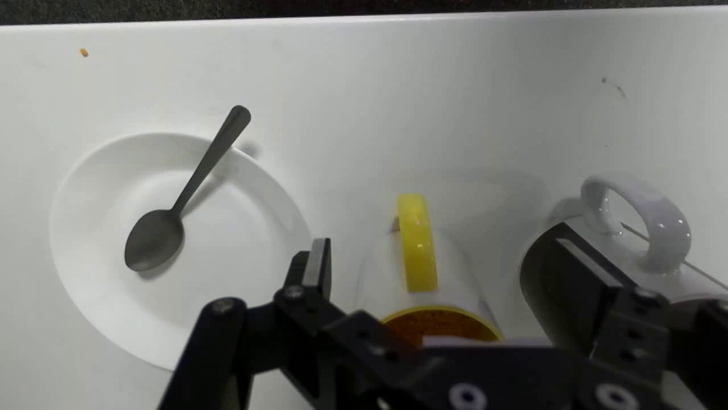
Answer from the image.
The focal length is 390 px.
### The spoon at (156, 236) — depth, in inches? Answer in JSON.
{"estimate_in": 10.4}

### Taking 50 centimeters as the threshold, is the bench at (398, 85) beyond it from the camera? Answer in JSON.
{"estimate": false}

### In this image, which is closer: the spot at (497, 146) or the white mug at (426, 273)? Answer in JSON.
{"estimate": "white mug at (426, 273)"}

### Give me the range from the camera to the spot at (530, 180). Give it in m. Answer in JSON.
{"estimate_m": 0.255}

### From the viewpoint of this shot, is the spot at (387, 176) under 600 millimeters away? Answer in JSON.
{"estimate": true}

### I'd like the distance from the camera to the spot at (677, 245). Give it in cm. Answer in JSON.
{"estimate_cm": 17.7}

